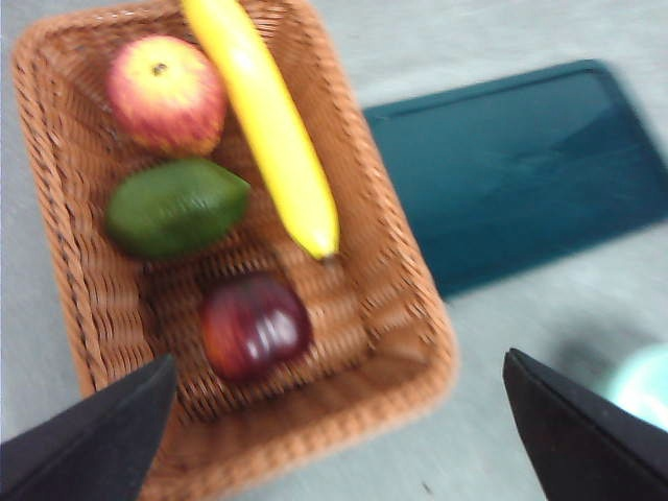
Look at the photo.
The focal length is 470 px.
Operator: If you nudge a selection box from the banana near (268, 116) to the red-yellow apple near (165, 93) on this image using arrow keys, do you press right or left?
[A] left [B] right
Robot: A
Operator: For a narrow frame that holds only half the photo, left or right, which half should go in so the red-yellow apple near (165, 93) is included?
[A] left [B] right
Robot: A
